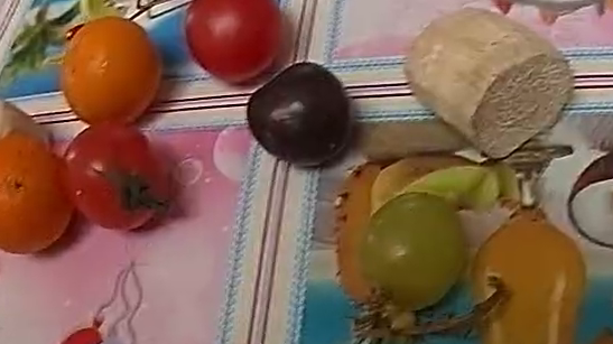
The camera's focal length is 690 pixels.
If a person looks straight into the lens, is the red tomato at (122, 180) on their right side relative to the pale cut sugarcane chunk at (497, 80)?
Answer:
yes
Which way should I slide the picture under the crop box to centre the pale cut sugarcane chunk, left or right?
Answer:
left
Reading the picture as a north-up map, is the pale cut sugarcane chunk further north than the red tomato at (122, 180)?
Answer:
yes
